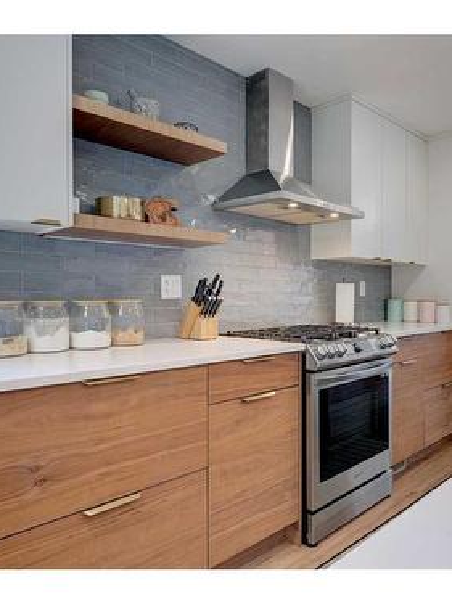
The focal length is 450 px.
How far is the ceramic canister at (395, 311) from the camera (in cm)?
373.0
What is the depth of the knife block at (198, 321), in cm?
220.7
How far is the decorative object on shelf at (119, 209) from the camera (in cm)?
186.6
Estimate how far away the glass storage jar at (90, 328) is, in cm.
184.3
